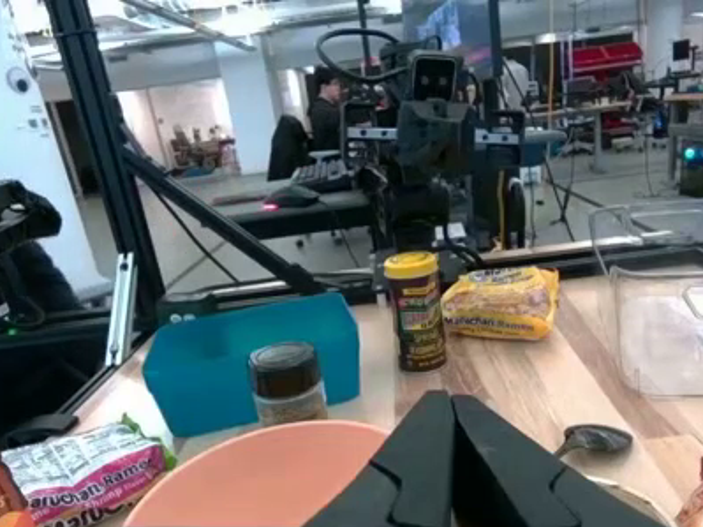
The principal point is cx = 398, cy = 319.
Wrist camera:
Q: I need the 3D location of the jar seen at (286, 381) in the camera's coordinate frame (x right, y down, z forward). What is it in cm?
A: -6.8, 3.7, 34.9
Q: Give me the signed offset of the yellow lid from the camera along each of the axes x right, y down, z forward, in cm.
A: 1.2, -5.0, 52.0
